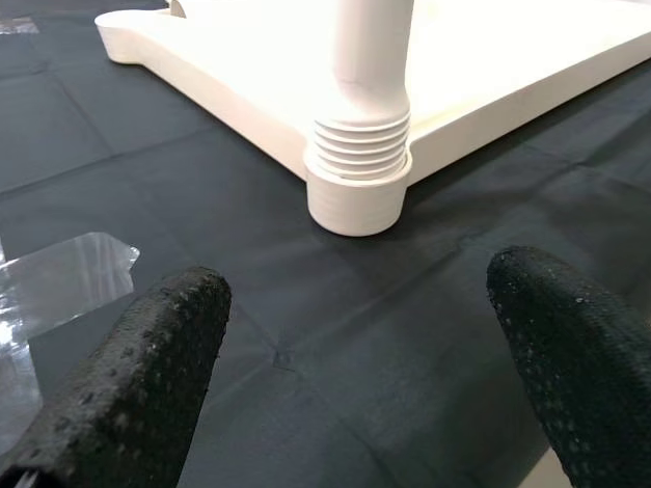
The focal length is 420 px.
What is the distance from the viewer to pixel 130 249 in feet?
0.772

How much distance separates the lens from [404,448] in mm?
157

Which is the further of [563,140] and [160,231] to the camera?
[563,140]

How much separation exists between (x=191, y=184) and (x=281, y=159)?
63 mm

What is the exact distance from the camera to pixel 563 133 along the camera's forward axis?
33.7cm

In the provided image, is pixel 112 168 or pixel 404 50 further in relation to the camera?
pixel 112 168

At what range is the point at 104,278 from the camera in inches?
8.62

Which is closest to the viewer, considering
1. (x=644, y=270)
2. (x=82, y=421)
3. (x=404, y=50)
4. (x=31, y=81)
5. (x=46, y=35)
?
(x=82, y=421)

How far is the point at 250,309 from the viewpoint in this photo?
0.204m

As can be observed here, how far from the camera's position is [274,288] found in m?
0.214

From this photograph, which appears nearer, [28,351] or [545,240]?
[28,351]

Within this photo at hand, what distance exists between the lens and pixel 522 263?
0.089 meters

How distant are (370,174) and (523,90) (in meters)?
0.176

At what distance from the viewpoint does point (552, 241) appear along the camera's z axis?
0.241 m

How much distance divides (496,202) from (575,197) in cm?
5.6

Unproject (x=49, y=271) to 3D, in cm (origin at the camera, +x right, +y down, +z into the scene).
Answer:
(-14.6, 1.5, 22.3)

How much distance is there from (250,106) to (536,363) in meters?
0.256

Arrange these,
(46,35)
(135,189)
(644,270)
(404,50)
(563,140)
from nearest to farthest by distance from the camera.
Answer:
(404,50)
(644,270)
(135,189)
(563,140)
(46,35)

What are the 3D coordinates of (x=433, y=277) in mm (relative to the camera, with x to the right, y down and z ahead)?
(57, 18, 219)

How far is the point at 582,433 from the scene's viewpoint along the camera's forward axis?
2.72 inches

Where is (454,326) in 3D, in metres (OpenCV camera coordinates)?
(0.061, 0.039, 0.197)

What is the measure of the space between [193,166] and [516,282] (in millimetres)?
259

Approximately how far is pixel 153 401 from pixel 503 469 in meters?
0.142
